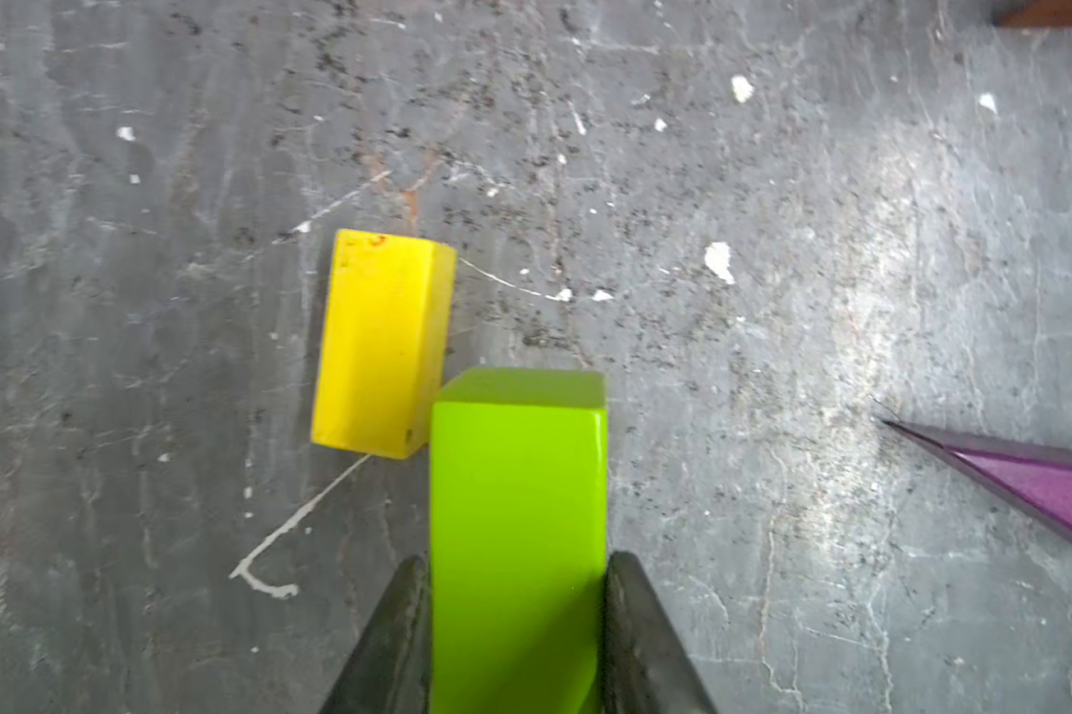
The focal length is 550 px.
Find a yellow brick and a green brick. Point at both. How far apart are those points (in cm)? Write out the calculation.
Yellow brick: at (392, 275), depth ≈ 15.6 cm
Green brick: at (518, 442), depth ≈ 8.3 cm
Difference across the image ≈ 4.3 cm
Depth difference = 15.6 - 8.3 = 7.3 cm
Straight-line distance = sqrt(difference across the image^2 + depth difference^2) = sqrt(4.3^2 + 7.3^2) = 8.5 cm
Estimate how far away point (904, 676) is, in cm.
16.3
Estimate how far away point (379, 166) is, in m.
0.188
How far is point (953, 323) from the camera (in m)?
0.164
